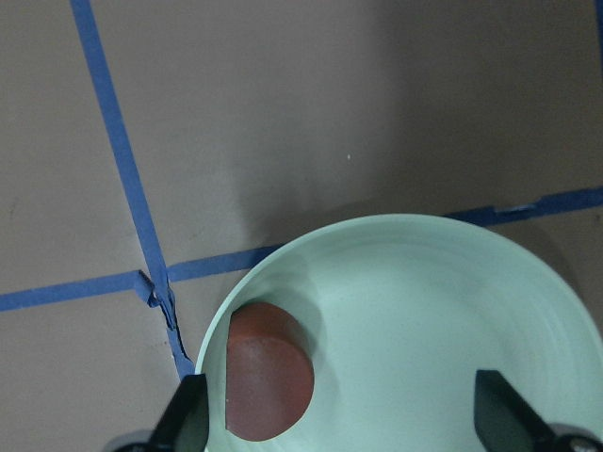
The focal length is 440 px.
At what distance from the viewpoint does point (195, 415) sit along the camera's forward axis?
0.427ft

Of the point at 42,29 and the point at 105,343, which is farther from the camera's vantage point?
the point at 105,343

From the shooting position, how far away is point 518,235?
21.5 centimetres

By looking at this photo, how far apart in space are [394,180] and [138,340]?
0.535ft

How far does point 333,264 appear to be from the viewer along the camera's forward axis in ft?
0.707

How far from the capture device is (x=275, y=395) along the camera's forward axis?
0.638ft

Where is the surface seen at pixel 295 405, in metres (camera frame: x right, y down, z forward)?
(-0.004, 0.080, 0.197)

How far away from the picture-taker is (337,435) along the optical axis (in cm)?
23.8

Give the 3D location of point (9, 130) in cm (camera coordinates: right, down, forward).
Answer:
(-15.2, -5.0, 22.5)

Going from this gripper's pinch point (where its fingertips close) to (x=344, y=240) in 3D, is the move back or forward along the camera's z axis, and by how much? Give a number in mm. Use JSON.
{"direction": "forward", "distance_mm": 44}

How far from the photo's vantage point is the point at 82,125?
8.71 inches

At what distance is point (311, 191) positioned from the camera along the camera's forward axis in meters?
0.219

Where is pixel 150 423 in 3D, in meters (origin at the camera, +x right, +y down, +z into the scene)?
(-0.089, 0.113, 0.253)

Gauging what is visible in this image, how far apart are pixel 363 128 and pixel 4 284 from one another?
0.213m

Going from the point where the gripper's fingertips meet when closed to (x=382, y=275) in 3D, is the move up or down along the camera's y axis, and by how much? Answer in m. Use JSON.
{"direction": "up", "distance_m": 0.034}

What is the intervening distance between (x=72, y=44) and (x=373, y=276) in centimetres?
18.8

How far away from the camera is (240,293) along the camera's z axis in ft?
0.670

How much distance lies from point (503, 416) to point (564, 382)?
115 mm

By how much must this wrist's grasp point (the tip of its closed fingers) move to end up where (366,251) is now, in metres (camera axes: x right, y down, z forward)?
(0.018, -0.046, 0.051)

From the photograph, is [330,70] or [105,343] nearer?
[330,70]

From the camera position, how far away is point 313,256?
21.0cm

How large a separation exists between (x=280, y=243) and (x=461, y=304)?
0.315 feet

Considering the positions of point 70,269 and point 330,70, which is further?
point 70,269

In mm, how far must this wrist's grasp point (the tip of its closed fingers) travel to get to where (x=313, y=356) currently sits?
71
